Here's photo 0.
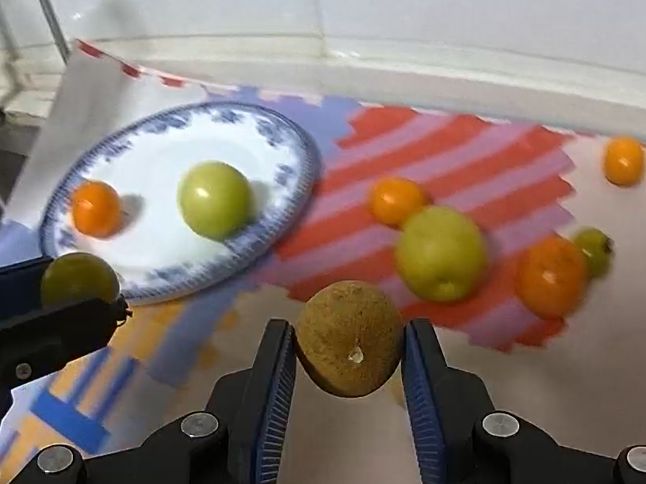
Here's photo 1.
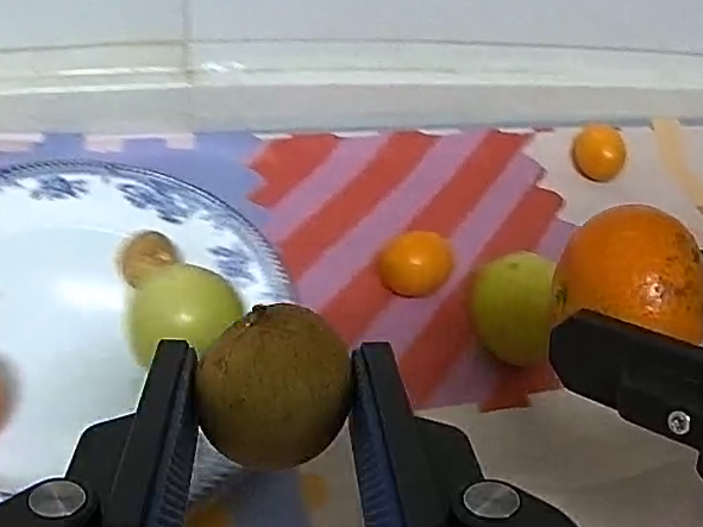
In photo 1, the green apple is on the left.
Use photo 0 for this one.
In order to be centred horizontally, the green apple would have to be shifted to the left.
